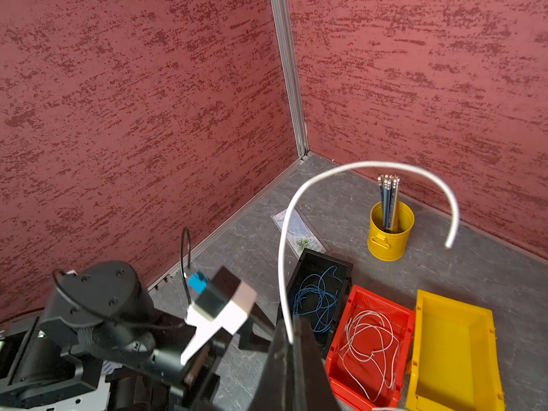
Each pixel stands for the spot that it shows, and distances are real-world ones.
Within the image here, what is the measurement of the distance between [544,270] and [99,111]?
99.3 centimetres

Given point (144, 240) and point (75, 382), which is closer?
point (75, 382)

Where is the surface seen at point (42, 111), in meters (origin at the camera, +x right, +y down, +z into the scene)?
(-0.408, -0.155, 0.436)

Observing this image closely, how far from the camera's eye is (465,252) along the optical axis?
0.53 m

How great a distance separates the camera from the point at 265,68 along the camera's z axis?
2.248ft

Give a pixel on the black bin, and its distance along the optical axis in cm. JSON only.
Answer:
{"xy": [322, 258], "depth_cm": 53.5}

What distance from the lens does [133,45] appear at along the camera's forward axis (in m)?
0.47

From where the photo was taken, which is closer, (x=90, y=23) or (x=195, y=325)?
(x=195, y=325)

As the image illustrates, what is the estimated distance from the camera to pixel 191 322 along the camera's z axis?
21.7 cm

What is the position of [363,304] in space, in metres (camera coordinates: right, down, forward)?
(0.198, 0.203, 0.498)

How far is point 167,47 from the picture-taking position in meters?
0.51

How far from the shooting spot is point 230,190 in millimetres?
800

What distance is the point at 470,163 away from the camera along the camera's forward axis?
1.633 feet

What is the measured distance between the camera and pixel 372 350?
1.513 feet

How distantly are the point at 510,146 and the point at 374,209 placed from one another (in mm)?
282

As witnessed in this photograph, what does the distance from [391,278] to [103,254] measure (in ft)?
2.36

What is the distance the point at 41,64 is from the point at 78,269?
1.358ft

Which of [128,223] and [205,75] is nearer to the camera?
[205,75]
